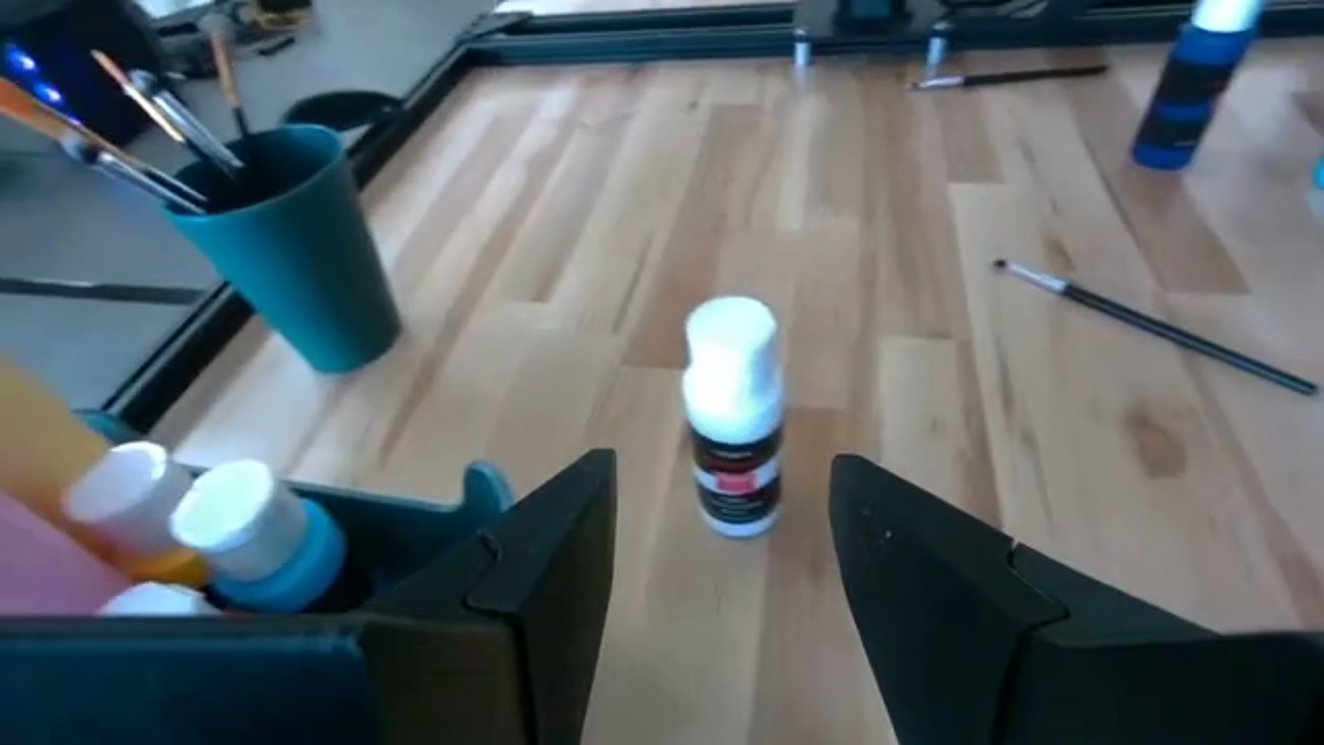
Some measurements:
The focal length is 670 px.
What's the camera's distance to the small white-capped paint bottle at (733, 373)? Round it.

roughly 20 centimetres

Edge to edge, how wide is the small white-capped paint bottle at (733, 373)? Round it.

roughly 3 centimetres

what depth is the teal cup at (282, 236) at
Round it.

roughly 29 centimetres

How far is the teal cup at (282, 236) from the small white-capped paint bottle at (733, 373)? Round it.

roughly 22 centimetres

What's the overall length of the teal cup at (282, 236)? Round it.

roughly 12 centimetres

